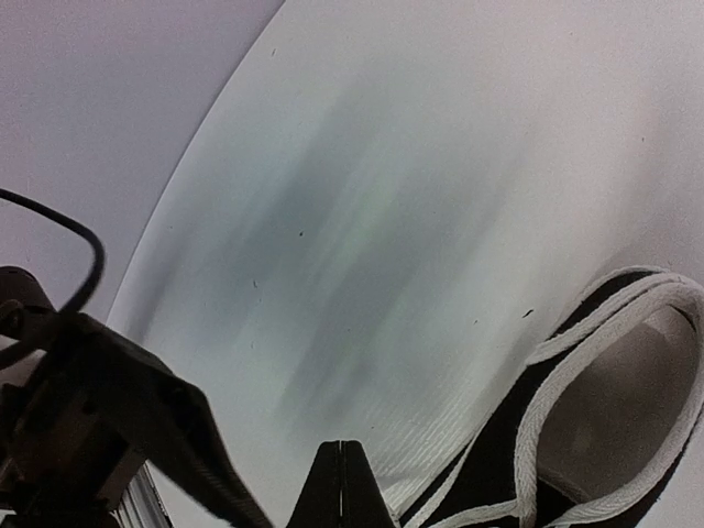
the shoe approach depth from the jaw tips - 2.4cm.
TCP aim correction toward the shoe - 11.0cm to the right; 4.9cm down.
